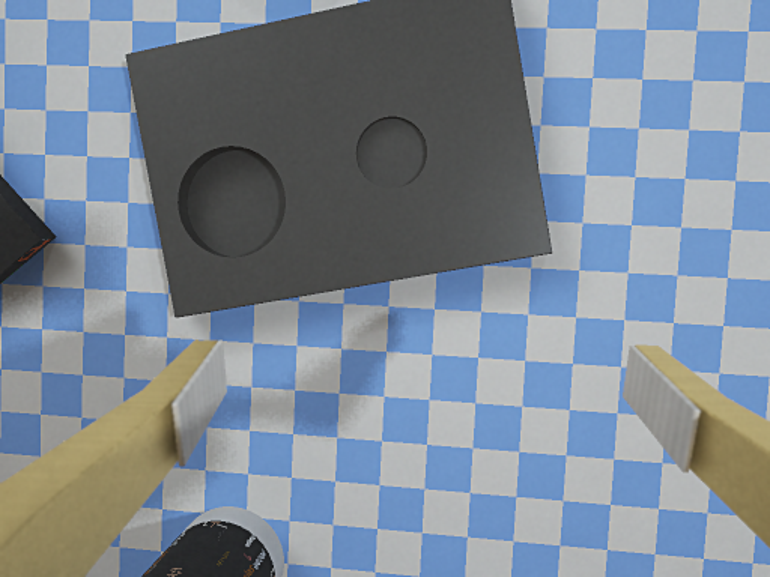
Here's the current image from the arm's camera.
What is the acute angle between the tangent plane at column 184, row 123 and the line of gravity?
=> 90 degrees
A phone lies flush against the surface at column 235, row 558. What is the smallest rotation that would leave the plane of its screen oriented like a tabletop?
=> 90 degrees
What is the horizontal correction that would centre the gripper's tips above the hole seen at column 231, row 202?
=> 10 centimeters
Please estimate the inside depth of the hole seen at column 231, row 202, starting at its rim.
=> 1 centimeter
